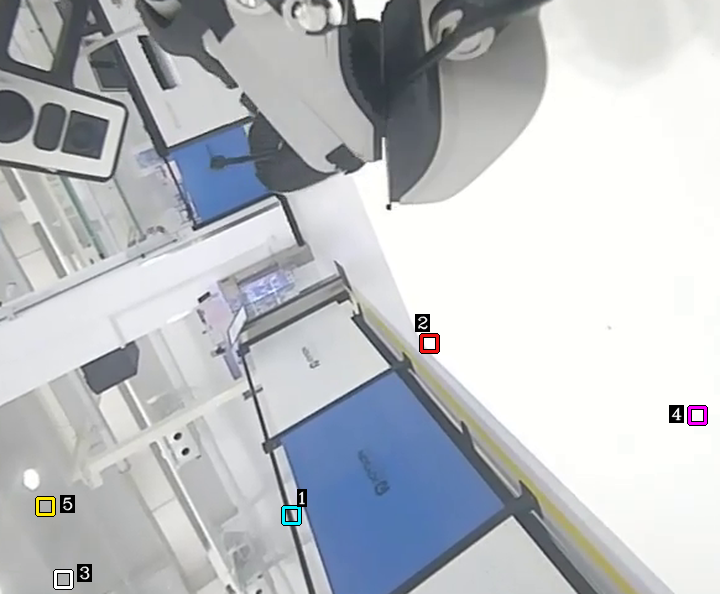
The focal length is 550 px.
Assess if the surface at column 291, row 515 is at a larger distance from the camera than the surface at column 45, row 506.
No.
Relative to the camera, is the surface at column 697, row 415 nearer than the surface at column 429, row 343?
Yes.
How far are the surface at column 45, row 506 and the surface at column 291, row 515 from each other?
Roughly 3.00 m.
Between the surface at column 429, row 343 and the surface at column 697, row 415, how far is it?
My estimate is 0.40 m.
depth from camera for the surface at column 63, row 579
4.57 m, roughly.
